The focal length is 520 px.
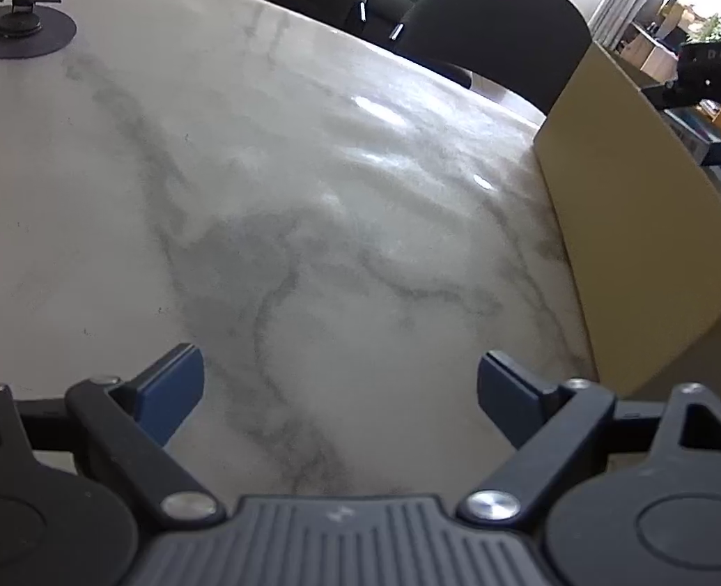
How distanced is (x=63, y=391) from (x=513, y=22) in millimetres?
1056

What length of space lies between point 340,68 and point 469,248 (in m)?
0.198

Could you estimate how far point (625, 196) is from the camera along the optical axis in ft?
0.946

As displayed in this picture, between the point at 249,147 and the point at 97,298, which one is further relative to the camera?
the point at 249,147

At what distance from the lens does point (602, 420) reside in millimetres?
85

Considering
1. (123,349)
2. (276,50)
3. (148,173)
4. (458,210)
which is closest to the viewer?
(123,349)

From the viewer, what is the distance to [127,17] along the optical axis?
32.8cm

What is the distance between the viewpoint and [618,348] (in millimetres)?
257

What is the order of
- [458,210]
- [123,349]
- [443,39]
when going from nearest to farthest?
[123,349] → [458,210] → [443,39]

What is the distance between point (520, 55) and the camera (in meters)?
0.979

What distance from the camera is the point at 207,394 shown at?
17.8 cm

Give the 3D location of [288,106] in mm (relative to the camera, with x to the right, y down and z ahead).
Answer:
(-47, -122, 324)

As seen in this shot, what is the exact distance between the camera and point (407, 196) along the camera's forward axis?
12.23 inches

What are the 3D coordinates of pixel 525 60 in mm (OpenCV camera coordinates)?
(356, -484, 987)

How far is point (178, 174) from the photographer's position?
0.244 metres

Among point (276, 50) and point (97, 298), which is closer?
point (97, 298)

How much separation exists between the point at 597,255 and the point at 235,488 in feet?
0.828

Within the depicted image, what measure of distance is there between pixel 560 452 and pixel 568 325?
0.234 meters

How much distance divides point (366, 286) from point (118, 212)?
12.0cm

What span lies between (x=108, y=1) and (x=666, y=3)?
510.4 centimetres

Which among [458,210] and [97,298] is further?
[458,210]

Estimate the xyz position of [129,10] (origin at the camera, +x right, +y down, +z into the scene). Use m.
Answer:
(-0.181, -0.217, 0.334)

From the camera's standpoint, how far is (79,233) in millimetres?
196
